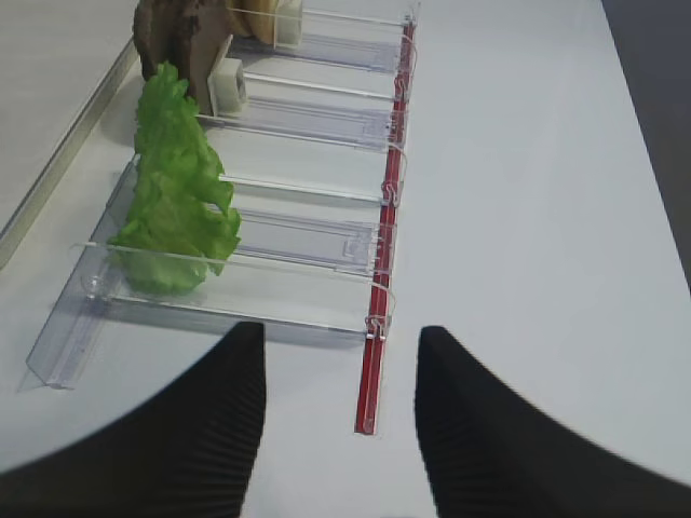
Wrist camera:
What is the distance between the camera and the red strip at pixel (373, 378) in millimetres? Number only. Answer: 296
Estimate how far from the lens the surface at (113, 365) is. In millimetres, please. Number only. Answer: 291
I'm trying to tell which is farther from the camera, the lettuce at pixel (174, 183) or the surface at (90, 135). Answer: surface at (90, 135)
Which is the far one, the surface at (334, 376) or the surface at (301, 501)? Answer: surface at (334, 376)
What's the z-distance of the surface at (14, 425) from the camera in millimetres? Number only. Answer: 268
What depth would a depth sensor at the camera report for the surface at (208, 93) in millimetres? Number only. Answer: 379
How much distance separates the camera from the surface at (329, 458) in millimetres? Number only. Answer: 270
